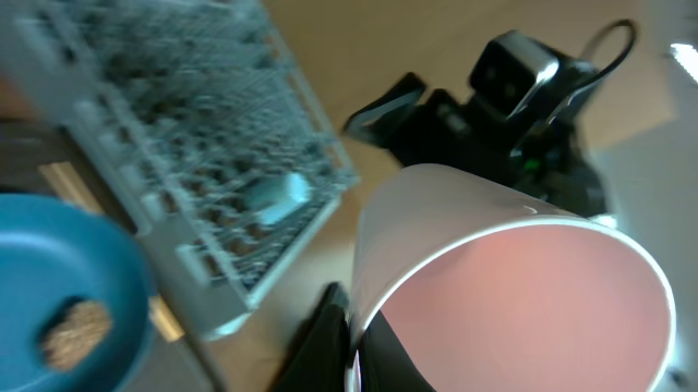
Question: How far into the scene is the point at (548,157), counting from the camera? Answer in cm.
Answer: 25 cm

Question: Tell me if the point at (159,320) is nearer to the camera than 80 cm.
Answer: Yes

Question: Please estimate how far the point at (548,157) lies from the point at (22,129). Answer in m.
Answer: 0.50 m

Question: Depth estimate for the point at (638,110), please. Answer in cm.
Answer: 80 cm

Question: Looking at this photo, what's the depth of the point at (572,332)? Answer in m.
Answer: 0.11 m

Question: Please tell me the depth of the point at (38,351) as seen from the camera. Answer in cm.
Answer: 31 cm

